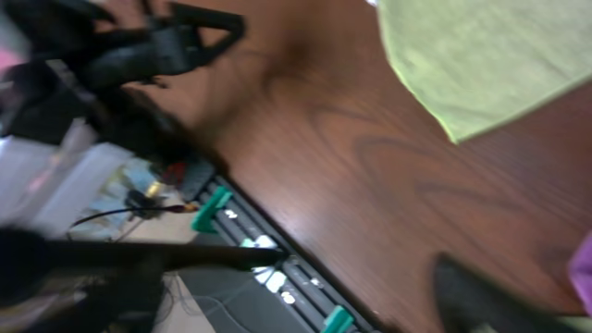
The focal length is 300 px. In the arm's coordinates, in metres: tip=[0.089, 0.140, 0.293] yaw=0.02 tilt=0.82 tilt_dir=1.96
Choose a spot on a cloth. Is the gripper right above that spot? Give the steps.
Cloth: pixel (487, 55)
Spot straight below the gripper: (385, 268)
Error right in the image ~ 0.153 m
Error up in the image ~ 0.263 m
Image right, in the arm's axes = (cos(yaw), sin(yaw)) = (cos(0.02), sin(0.02)) = (1.000, 0.020)
Image up, in the arm's axes = (-sin(yaw), cos(yaw)) = (-0.020, 1.000)
Move = error right * image right + error up * image up = 0.153 * (1.000, 0.020) + 0.263 * (-0.020, 1.000) = (0.148, 0.266) m
Target = tip + move = (0.089, 0.140) + (0.148, 0.266) = (0.237, 0.406) m
Length of the move = sqrt(0.148**2 + 0.266**2) = 0.304 m
Lined up (within 0.02 m)? 0.304 >= 0.02, so no
